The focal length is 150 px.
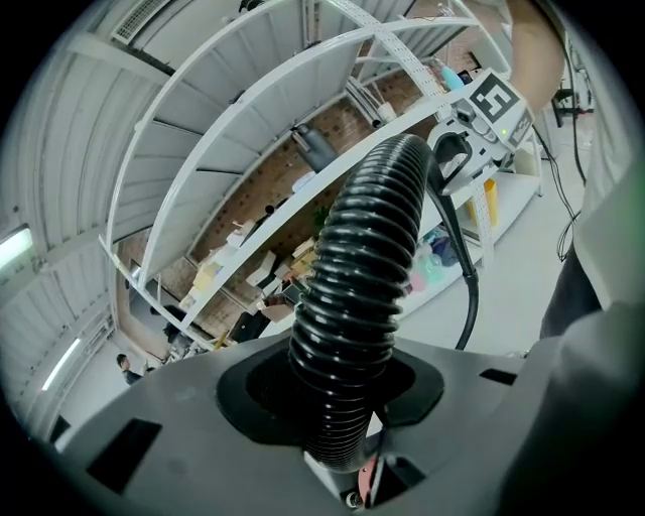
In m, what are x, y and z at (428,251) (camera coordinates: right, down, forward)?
(0.528, -0.031, 0.708)

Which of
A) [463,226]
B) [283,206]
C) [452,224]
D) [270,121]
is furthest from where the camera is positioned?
[463,226]

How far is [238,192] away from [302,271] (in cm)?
80.6

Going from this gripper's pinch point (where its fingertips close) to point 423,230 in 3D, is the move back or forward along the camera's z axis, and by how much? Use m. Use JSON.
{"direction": "forward", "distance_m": 0.496}

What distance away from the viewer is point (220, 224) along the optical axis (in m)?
1.14

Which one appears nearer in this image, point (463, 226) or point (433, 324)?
point (433, 324)

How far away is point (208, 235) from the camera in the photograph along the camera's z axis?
3.833 feet

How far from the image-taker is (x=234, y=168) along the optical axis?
79.7 cm

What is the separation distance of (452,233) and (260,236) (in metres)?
0.59

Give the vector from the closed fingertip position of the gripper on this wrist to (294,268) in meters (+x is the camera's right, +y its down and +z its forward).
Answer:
(-0.234, 0.026, 0.950)

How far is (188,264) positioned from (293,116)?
1628 millimetres

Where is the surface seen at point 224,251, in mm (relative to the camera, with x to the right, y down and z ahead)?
(-548, -31, 727)

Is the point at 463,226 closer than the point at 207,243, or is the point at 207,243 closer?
the point at 463,226

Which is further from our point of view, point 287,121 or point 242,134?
point 287,121

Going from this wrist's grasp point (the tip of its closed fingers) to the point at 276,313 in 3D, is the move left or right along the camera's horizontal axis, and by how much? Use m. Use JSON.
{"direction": "left", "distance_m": 0.279}

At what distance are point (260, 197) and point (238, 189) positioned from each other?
193 mm

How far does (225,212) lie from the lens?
110.5 centimetres

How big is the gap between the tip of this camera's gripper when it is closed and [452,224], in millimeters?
259

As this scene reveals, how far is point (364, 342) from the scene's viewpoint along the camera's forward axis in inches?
2.29

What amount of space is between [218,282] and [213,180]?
56.4cm

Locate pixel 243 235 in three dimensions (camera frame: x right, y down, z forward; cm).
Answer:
(-43.4, -11.5, 73.3)

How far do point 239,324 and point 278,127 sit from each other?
4.566 ft

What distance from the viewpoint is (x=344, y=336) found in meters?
0.06

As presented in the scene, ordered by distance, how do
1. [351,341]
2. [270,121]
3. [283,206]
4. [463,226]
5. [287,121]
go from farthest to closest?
[463,226]
[287,121]
[270,121]
[283,206]
[351,341]

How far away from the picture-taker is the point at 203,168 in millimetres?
534

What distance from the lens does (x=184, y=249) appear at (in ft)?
3.49

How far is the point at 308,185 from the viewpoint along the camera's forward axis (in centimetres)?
49.8
